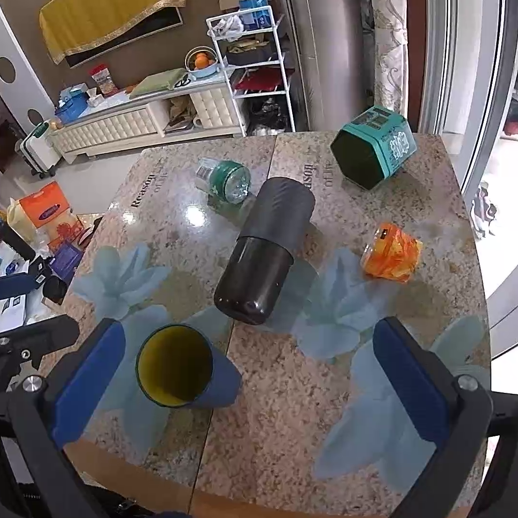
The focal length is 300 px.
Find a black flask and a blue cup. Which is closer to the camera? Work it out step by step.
Black flask: pixel (273, 230), depth ~ 33.9 cm
Blue cup: pixel (179, 369), depth ~ 28.1 cm
Comparison: 28.1 < 33.9
Closer: blue cup
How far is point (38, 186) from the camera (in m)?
2.368
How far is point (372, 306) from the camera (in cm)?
32.7
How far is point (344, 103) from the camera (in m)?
1.394
